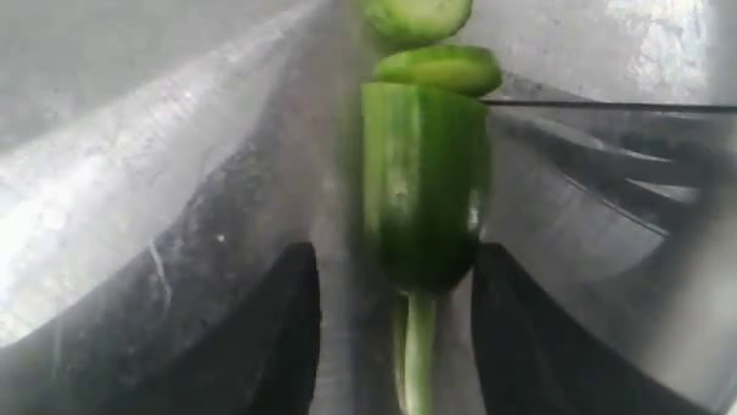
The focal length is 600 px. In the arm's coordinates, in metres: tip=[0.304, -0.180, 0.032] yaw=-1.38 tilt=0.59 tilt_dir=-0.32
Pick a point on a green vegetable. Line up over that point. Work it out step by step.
Green vegetable: at (425, 184)
Spot straight below the gripper: (395, 287)
Gap right in the picture: about 0.000 m
Gap up in the picture: about 0.019 m
Picture right, in the arm's axes = (cos(yaw), sin(yaw)) = (cos(-1.38), sin(-1.38)) = (0.190, -0.982)
Picture up, in the arm's axes = (-sin(yaw), cos(yaw)) = (0.982, 0.190)
Move = gap right * picture right + gap up * picture up = 0.000 * (0.190, -0.982) + 0.019 * (0.982, 0.190) = (0.019, 0.004) m
Target = tip + move = (0.304, -0.180) + (0.019, 0.004) = (0.323, -0.176) m
Length of the move = sqrt(0.019^2 + 0.004^2) = 0.019 m
Lined up to begin with (within 0.02 m)? 0.019 < 0.02, so yes
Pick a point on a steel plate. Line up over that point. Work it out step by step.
Steel plate: at (172, 7)
Spot straight below the gripper: (395, 287)
Gap right in the picture: about -0.046 m
Gap up in the picture: about 0.058 m
Picture right, in the arm's axes = (cos(yaw), sin(yaw)) = (cos(-1.38), sin(-1.38)) = (0.190, -0.982)
Picture up, in the arm's axes = (-sin(yaw), cos(yaw)) = (0.982, 0.190)
Move = gap right * picture right + gap up * picture up = -0.046 * (0.190, -0.982) + 0.058 * (0.982, 0.190) = (0.048, 0.056) m
Target = tip + move = (0.304, -0.180) + (0.048, 0.056) = (0.352, -0.124) m
Length of the move = sqrt(0.048^2 + 0.056^2) = 0.074 m
Lined up to begin with (within 0.02 m)? 0.074 >= 0.02, so no
